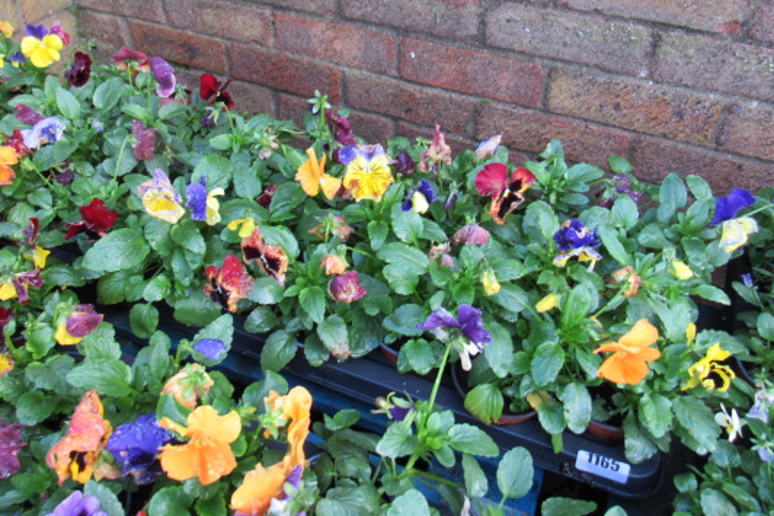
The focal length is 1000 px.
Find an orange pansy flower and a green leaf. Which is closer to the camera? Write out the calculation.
Orange pansy flower: pixel (82, 441), depth ≈ 72.2 cm
Green leaf: pixel (117, 252), depth ≈ 87.2 cm
Compare the depths: 72.2 < 87.2
Closer to the camera: orange pansy flower
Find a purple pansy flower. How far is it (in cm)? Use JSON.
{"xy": [138, 448], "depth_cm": 72.9}
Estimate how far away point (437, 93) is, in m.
1.15
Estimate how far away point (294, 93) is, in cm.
126.2
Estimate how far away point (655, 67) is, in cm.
100.4
